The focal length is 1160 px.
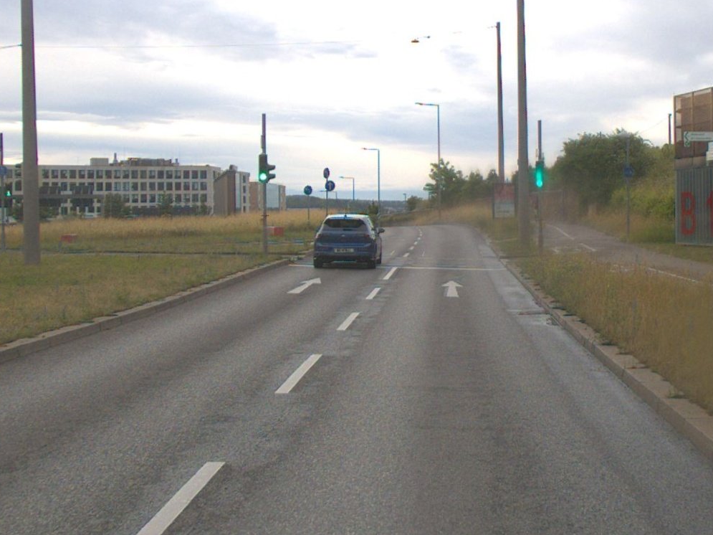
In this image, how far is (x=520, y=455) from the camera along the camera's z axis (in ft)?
25.0

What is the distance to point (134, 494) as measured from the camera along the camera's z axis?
21.3 feet

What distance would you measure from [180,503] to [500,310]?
13439mm

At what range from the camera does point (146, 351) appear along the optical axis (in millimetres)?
13306

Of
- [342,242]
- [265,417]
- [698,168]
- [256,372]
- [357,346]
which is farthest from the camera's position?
[698,168]

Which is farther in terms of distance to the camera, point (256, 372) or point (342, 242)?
point (342, 242)

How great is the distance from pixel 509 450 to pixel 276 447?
5.10 ft

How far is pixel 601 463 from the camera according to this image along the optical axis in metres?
7.35

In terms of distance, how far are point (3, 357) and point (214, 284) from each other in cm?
1116

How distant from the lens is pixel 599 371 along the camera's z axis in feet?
39.3

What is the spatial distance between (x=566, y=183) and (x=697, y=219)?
3004 centimetres

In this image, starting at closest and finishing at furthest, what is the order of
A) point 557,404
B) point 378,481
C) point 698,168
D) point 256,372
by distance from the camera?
point 378,481 < point 557,404 < point 256,372 < point 698,168

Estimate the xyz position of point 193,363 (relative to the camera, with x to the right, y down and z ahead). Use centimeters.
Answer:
(-170, 95, 1228)

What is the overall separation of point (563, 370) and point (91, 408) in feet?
16.3

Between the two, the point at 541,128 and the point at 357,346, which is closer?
the point at 357,346

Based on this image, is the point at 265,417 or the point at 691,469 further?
the point at 265,417

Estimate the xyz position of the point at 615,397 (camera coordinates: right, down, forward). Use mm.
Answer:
(2287, 1097, 10131)

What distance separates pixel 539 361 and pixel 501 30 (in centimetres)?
5710

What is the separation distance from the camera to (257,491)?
22.0 ft

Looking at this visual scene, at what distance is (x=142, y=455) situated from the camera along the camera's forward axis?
757 cm

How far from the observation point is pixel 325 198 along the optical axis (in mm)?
68216

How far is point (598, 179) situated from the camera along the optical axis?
6834 cm

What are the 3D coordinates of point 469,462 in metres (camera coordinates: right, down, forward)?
(0.72, 1.18, 7.37)
